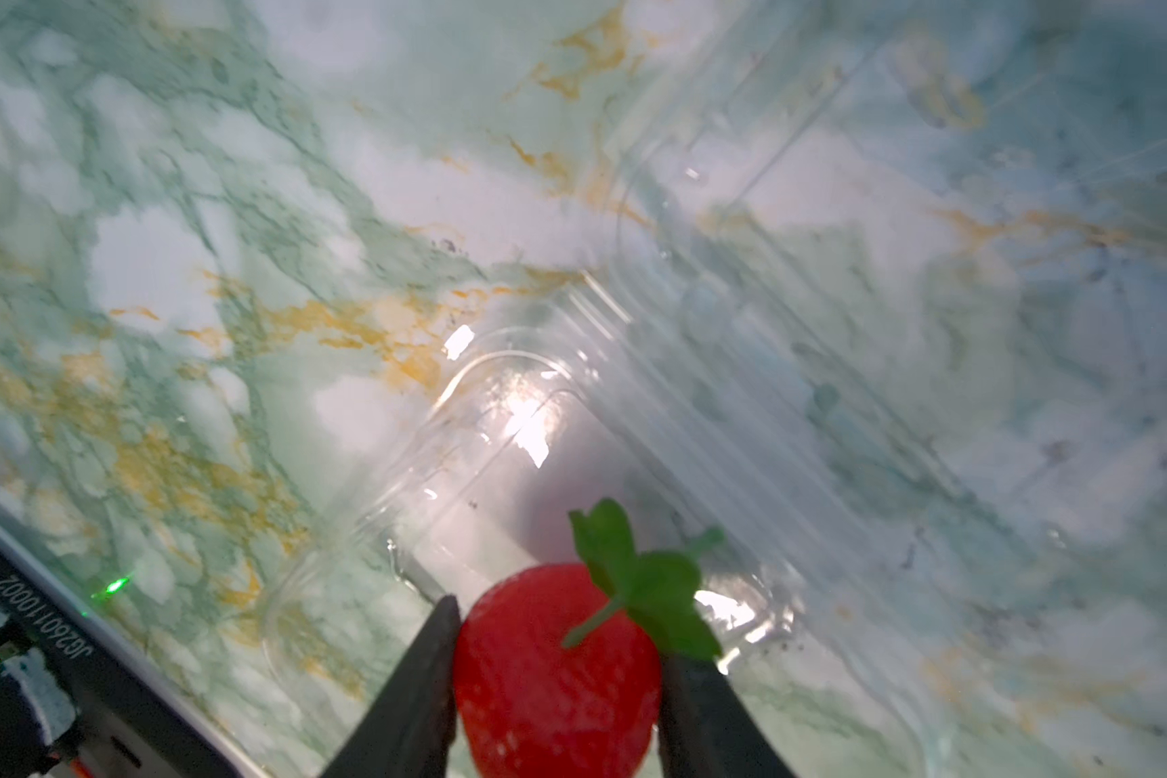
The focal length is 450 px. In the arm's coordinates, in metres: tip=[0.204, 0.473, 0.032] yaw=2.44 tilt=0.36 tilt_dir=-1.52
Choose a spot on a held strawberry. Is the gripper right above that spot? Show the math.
Held strawberry: pixel (555, 674)
Going straight down, the gripper lands at: (544, 621)
Offset right in the picture ≈ 0.007 m
Offset up in the picture ≈ 0.007 m (as if seen from straight overhead; perspective puts the point's pixel below the landing spot)
Picture right, in the arm's axes = (cos(yaw), sin(yaw)) = (cos(2.44), sin(2.44)) = (-0.764, 0.645)
Picture up, in the arm's axes = (-sin(yaw), cos(yaw)) = (-0.645, -0.764)
Move = offset right × picture right + offset up × picture up = 0.007 × (-0.764, 0.645) + 0.007 × (-0.645, -0.764) = (-0.010, -0.001) m
New position = tip + move = (0.204, 0.473) + (-0.010, -0.001) = (0.194, 0.472) m
Length of the move = √((-0.010)² + (-0.001)²) = 0.010 m
Lined up (within 0.02 m)? 0.010 < 0.02, so yes
